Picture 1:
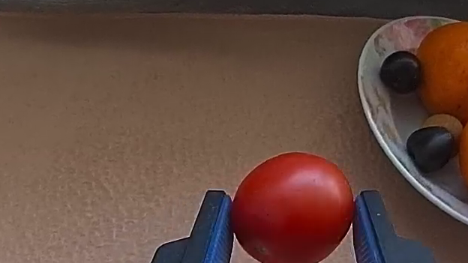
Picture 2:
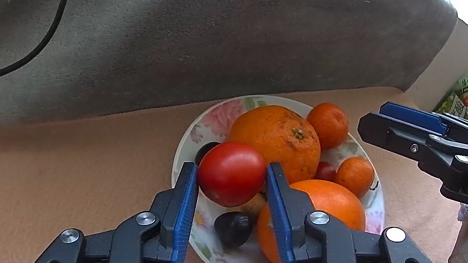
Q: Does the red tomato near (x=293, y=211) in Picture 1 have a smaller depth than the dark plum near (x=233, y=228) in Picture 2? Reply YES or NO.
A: YES
